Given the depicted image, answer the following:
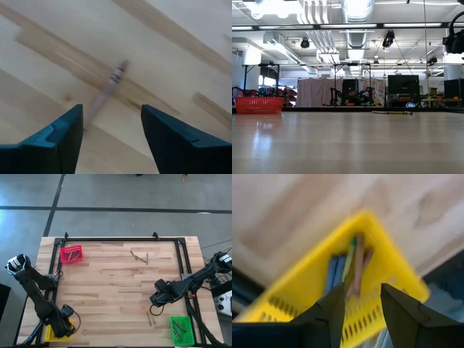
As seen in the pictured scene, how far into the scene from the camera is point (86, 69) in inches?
6.12

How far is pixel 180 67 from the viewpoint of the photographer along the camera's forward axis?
0.169 meters

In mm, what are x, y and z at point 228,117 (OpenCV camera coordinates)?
(123, 34, 184)

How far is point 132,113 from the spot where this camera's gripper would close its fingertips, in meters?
0.061

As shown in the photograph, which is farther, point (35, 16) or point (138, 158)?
point (138, 158)

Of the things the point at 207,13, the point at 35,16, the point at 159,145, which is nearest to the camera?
the point at 159,145

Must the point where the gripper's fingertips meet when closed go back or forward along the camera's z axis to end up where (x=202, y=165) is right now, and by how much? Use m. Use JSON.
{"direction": "back", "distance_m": 0.052}

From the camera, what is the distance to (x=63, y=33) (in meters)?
0.148

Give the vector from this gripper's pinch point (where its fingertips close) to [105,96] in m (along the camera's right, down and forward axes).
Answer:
(-0.012, -0.009, 0.051)

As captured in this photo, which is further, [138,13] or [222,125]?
[222,125]

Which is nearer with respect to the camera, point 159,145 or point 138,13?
point 159,145

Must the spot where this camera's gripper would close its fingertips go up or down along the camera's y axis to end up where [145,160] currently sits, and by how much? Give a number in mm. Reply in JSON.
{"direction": "down", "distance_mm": 63}

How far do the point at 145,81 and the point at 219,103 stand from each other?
8.6cm

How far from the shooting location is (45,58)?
0.148 metres

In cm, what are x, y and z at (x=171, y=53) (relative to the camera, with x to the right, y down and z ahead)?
(5.6, -3.4, 16.6)

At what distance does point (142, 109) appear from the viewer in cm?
10.8

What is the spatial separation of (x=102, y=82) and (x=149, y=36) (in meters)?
0.066

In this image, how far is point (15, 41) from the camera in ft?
0.466

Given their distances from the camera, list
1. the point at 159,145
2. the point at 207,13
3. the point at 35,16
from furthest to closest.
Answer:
the point at 207,13, the point at 35,16, the point at 159,145

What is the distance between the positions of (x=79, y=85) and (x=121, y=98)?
0.046 meters

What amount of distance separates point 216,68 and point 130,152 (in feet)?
0.420

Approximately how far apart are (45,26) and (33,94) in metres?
0.068

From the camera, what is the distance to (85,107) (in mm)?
159

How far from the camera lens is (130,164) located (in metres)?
0.173

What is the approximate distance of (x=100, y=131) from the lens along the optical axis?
0.164 meters

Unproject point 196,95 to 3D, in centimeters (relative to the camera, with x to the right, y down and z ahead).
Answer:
(8.5, 0.9, 17.5)

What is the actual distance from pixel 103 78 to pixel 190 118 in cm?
10.4
